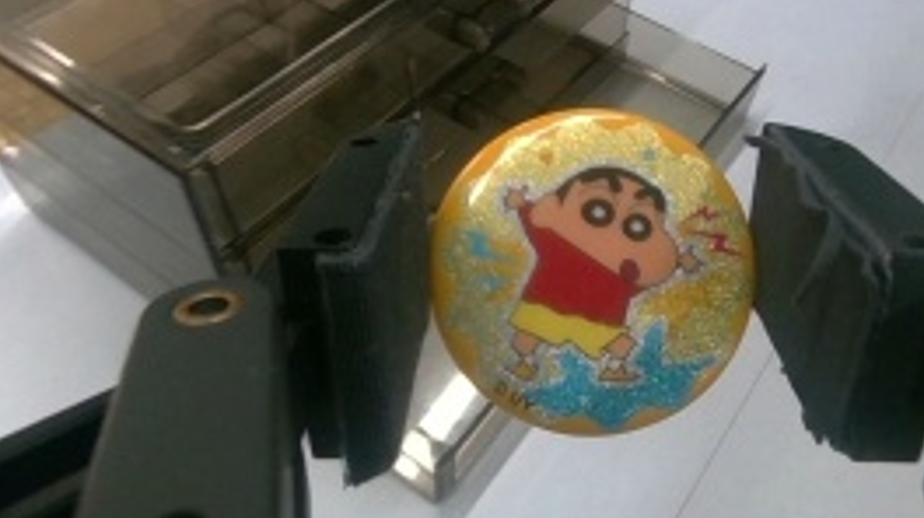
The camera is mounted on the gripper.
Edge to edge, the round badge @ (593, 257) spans 4 centimetres.
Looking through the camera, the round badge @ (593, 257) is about 9 centimetres away.
